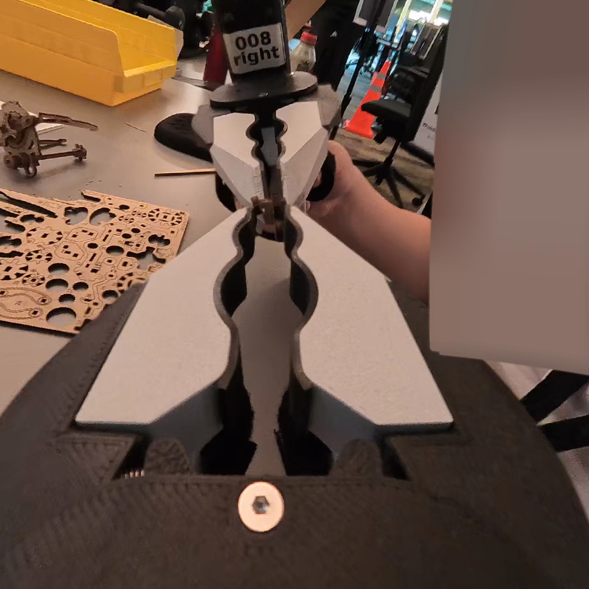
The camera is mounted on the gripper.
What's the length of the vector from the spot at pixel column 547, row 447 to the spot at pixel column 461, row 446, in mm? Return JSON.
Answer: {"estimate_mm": 14}
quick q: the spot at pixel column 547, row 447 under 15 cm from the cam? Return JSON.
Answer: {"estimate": true}
